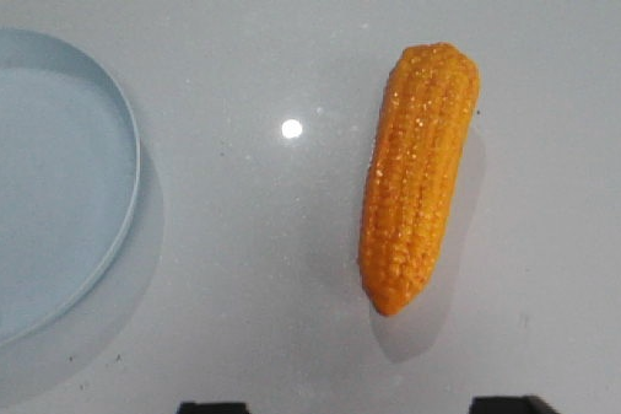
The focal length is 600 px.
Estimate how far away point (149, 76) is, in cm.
34.8
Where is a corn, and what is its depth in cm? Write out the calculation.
Pixel: (432, 89)
Edge pixels: (378, 309), (444, 43)
Apparent span = √((444 - 378)² + (309 - 43)²) = 274 px
True span ≈ 13.4 cm
Depth = focal length × true span / apparent span = 600 × 13.4 / 274 = 29.3 cm
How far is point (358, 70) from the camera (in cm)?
34.4
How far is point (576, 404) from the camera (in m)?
0.282
